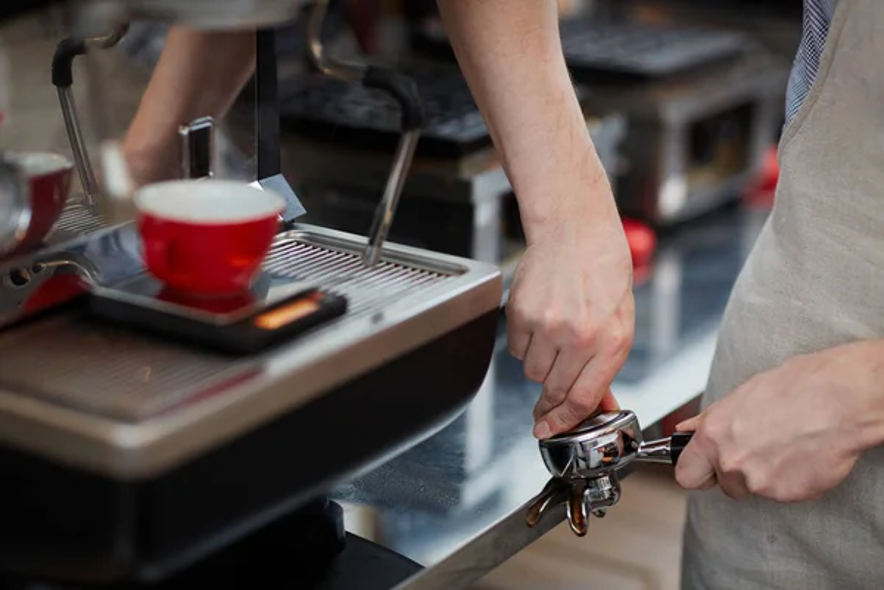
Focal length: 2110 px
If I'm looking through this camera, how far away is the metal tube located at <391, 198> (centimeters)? Roughly 148.5 cm.
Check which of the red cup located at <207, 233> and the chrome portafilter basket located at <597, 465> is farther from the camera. The chrome portafilter basket.
